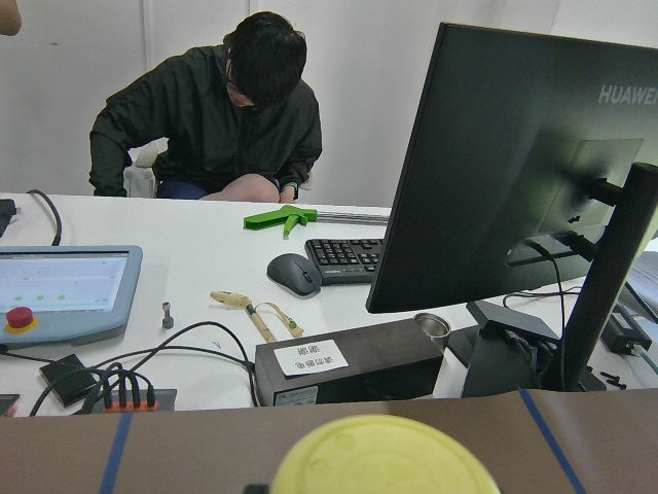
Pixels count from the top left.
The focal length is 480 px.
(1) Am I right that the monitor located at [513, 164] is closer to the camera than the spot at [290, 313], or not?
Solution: yes
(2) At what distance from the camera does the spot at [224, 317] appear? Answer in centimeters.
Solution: It's 72.6 cm away.
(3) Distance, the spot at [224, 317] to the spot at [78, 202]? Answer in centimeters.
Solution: Approximately 49.0 cm.
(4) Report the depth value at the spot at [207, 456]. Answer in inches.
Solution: 15.9 in or so.
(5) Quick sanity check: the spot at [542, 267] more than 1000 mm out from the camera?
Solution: no
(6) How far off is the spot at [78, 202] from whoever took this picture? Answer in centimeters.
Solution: Around 98.8 cm.
